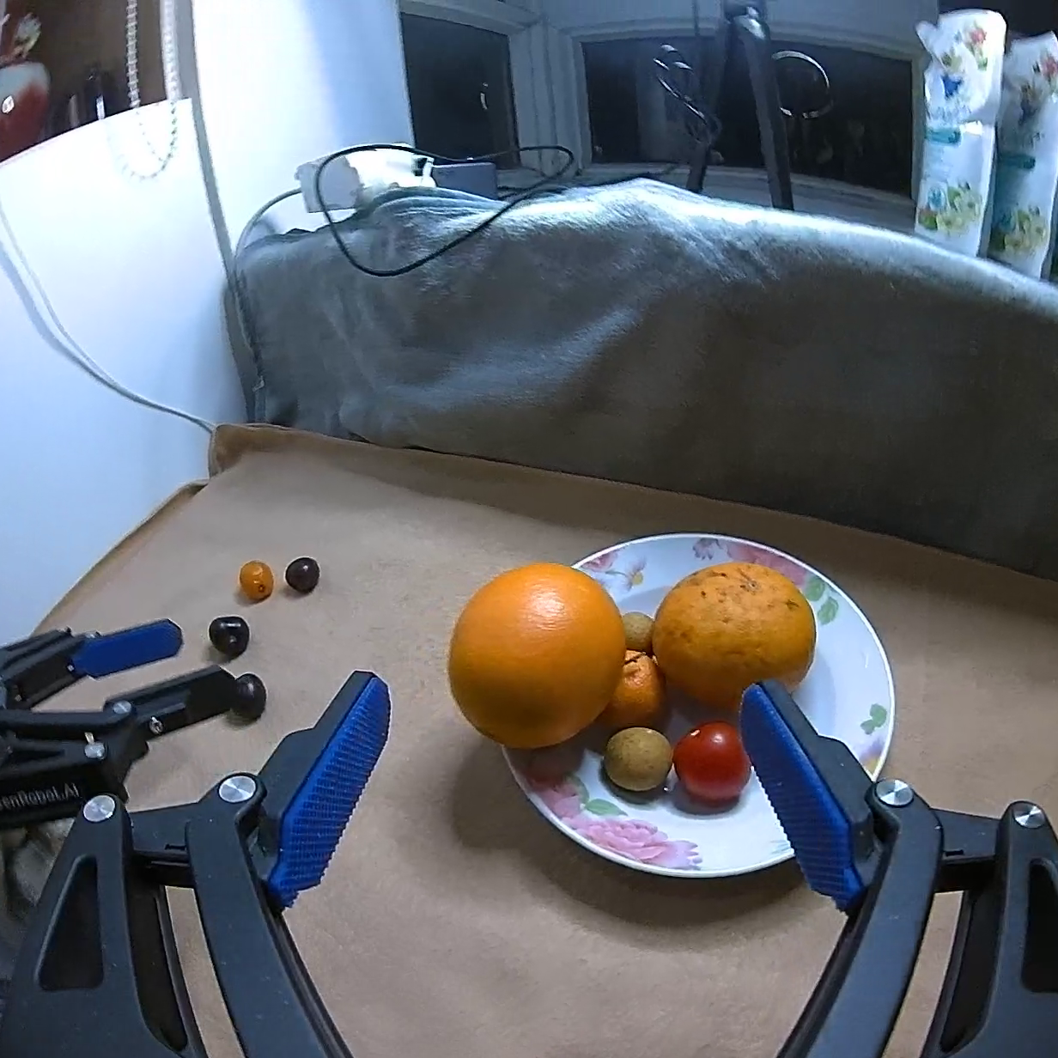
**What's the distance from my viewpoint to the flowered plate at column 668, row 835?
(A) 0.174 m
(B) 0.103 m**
(A) 0.174 m

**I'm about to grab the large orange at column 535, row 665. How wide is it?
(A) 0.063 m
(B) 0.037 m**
(A) 0.063 m

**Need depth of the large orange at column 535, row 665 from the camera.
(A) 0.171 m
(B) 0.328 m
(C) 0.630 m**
(A) 0.171 m

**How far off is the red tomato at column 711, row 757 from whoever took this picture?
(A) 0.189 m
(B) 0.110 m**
(A) 0.189 m

